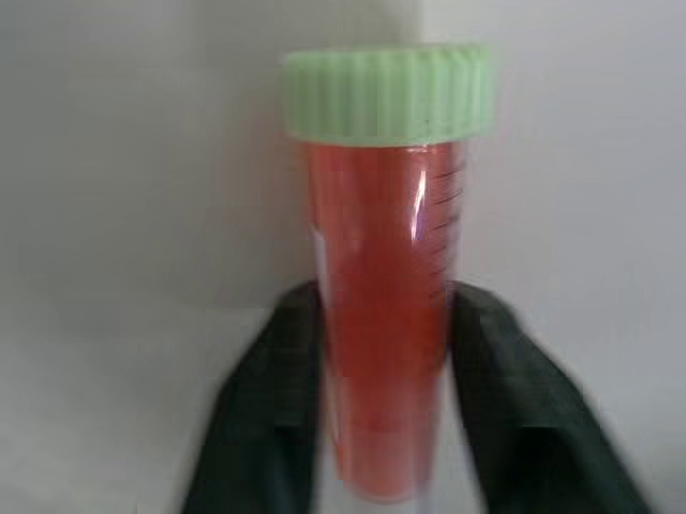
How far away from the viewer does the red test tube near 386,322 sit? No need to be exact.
3 inches
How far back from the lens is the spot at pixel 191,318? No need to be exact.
4 inches
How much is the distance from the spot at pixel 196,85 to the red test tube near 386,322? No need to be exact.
2 inches
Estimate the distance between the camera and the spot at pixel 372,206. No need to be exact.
3 inches
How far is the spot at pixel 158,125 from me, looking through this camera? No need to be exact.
3 inches
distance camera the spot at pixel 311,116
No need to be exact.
3 inches
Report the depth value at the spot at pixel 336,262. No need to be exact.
3 inches
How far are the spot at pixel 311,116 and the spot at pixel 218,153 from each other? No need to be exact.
1 inch
